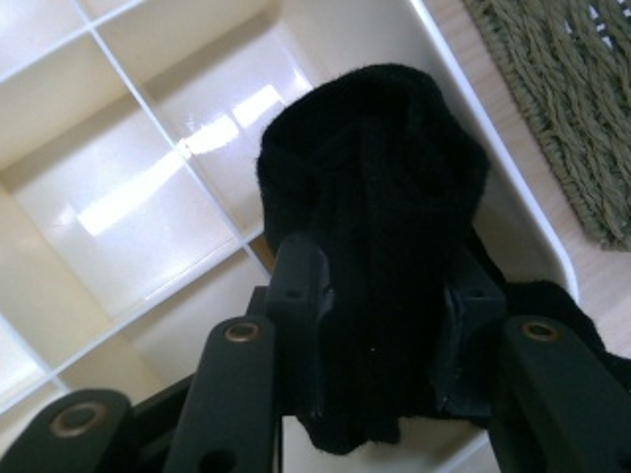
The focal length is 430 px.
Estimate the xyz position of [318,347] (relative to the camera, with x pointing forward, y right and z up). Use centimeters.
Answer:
(7.4, 0.1, -1.9)

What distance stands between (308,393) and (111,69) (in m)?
0.108

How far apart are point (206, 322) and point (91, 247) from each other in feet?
0.155

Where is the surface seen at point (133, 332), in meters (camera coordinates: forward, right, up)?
(0.154, -0.065, -0.034)

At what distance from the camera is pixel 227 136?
15.3cm

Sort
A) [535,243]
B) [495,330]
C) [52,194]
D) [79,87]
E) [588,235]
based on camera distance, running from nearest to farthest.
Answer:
[495,330], [535,243], [79,87], [52,194], [588,235]

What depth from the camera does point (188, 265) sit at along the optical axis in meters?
0.155

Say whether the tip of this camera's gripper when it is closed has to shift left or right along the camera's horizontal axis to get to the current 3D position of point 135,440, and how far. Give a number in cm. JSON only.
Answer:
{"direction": "left", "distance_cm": 3.8}

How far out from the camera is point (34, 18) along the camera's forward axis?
141 millimetres

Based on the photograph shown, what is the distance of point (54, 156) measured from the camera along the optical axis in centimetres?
14.5

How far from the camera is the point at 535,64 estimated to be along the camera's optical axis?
0.510 ft

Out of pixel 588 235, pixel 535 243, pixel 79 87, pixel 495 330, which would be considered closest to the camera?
pixel 495 330

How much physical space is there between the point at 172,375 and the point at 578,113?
0.570 feet

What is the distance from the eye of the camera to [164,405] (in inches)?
2.60

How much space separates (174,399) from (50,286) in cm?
8.5

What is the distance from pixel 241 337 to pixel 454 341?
0.035 metres

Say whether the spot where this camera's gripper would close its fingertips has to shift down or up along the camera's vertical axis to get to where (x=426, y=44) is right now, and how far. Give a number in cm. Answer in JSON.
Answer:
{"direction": "up", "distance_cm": 4.9}

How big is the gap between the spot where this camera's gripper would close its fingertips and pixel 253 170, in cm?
6.3

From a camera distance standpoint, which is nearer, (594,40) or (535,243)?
(535,243)

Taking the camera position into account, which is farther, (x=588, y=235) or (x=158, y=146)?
(x=588, y=235)

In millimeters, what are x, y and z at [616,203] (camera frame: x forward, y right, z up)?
(160, 116, 13)

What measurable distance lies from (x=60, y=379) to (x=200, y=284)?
56 mm

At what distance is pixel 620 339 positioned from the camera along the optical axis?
0.630 ft

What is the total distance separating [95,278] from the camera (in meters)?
0.151

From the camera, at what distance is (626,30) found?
119 millimetres

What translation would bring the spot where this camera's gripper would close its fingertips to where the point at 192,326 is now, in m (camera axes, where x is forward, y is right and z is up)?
(0.044, -0.058, -0.025)

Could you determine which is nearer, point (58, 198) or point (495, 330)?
point (495, 330)
